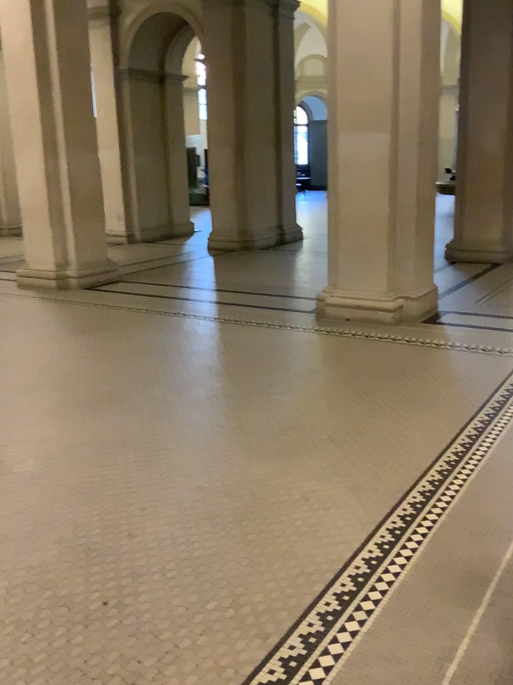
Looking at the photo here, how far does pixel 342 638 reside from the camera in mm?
2264

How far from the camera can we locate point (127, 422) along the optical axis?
13.5 ft

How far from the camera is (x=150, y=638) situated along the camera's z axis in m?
2.28

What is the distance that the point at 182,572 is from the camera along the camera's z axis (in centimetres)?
263

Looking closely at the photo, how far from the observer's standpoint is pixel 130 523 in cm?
299

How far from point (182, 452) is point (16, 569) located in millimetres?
1179

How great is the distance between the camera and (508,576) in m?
2.55

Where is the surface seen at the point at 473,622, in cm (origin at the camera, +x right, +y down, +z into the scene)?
(71, 92, 232)

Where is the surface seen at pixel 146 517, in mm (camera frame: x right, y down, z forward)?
(-474, 754, 3039)

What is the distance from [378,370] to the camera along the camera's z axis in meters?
4.91

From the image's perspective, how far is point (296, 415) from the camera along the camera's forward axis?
4148 mm

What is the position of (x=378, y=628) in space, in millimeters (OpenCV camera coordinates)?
(398, 931, 2307)

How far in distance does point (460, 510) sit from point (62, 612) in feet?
5.47

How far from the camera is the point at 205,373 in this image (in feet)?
16.3

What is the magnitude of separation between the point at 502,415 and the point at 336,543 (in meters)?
1.68

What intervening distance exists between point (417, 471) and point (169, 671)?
5.47ft

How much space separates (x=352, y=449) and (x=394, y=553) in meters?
0.99
